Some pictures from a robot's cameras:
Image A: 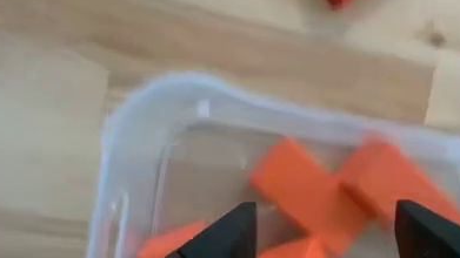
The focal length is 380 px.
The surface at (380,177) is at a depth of 16.9 centimetres.
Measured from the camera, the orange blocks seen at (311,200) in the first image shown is 17.9 centimetres away.
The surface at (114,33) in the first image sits 19.3 centimetres from the camera.
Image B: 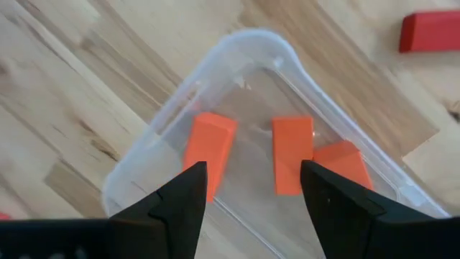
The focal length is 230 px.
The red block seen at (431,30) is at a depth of 15.0 centimetres.
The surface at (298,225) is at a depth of 21.6 centimetres.
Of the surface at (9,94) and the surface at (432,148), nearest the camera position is the surface at (432,148).
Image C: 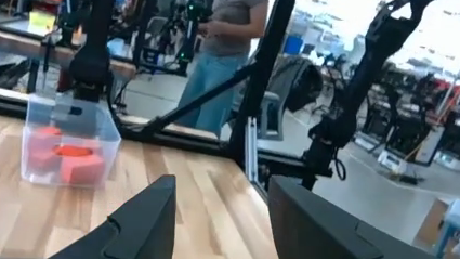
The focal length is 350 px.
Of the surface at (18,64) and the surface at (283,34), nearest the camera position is the surface at (283,34).
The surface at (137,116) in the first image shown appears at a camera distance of 19.3 centimetres.
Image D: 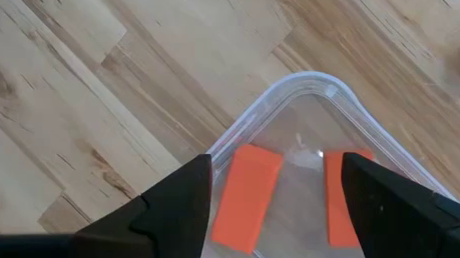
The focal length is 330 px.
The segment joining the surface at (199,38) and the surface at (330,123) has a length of 10.8 centimetres.
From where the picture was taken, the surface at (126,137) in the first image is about 19.3 centimetres away.
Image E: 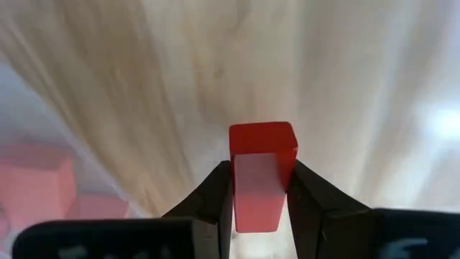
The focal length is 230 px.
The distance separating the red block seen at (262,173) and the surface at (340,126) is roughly 5.8 centimetres.
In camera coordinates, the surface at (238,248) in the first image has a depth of 8.2 centimetres.
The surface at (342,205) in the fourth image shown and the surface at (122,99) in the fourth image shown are 17.3 centimetres apart.
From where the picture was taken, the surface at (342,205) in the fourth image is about 20.4 centimetres away.
